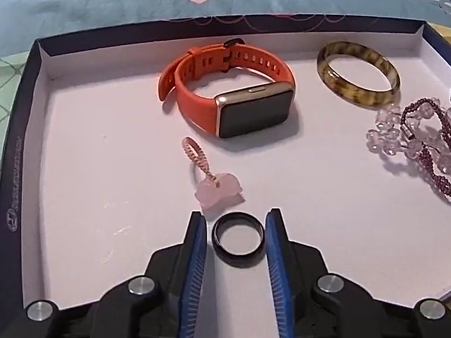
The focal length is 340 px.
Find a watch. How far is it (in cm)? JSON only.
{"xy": [241, 111], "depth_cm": 16.3}
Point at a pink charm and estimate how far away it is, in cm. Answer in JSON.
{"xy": [210, 193], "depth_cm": 14.5}
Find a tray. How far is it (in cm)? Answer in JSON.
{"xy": [98, 178], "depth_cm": 14.7}
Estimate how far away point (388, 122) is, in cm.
19.2
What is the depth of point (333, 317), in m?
0.070
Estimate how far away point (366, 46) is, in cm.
24.4
